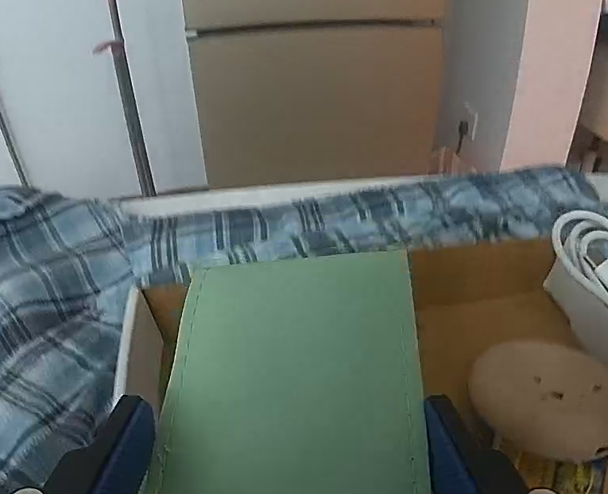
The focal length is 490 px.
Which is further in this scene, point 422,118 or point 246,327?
point 422,118

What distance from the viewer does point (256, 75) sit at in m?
0.932

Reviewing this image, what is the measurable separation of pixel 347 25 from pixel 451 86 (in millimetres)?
686

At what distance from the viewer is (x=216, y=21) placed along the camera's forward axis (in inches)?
33.64

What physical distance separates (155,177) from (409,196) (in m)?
1.364

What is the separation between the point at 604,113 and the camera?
3.985 ft

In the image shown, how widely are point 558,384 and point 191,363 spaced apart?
156 mm

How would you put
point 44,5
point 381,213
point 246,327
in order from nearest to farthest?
1. point 246,327
2. point 381,213
3. point 44,5

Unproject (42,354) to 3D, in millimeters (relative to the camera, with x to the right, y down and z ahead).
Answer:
(-129, 52, 213)

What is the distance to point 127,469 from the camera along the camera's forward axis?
0.089 metres

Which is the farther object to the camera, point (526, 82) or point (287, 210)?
point (526, 82)

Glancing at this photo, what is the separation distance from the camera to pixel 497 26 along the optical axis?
1.135m

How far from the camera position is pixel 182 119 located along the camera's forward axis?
1482 mm

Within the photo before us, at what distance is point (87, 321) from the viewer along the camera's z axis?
248 mm

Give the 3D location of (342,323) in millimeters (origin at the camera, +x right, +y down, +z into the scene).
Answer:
(10, 21, 132)

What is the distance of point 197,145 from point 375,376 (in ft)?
4.946

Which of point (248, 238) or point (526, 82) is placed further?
point (526, 82)

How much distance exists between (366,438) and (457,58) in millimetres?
1501

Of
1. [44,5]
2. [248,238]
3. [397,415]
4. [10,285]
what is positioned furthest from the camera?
[44,5]

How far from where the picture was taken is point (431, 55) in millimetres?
949

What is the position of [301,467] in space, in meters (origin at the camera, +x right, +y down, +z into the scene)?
(0.000, 0.051, 0.104)

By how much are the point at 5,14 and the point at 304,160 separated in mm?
1028

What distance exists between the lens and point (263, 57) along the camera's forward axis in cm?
91.1
